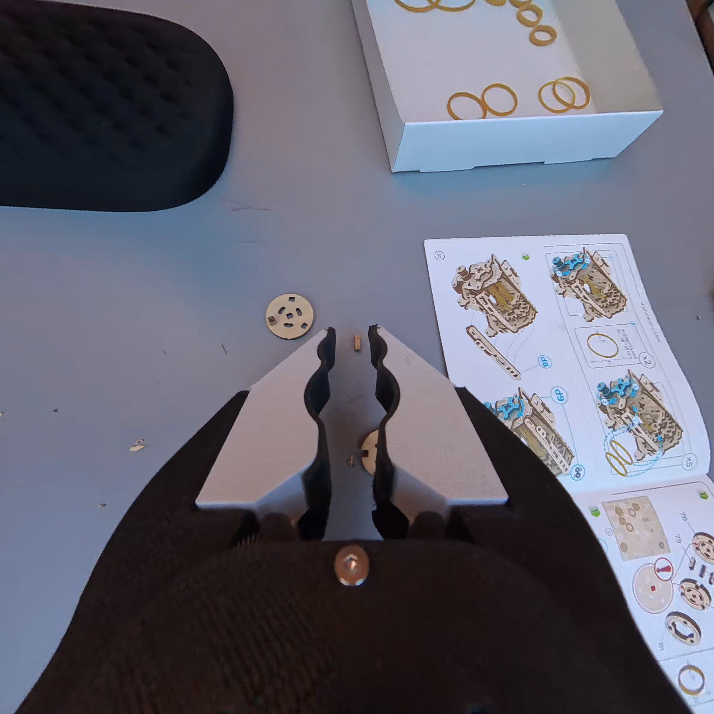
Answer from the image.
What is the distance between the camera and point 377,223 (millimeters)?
186mm
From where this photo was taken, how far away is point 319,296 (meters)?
0.172m
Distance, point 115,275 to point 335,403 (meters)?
0.137m
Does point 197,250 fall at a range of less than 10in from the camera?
yes
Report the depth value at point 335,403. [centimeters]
15.9cm
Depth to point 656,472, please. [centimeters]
16.4cm
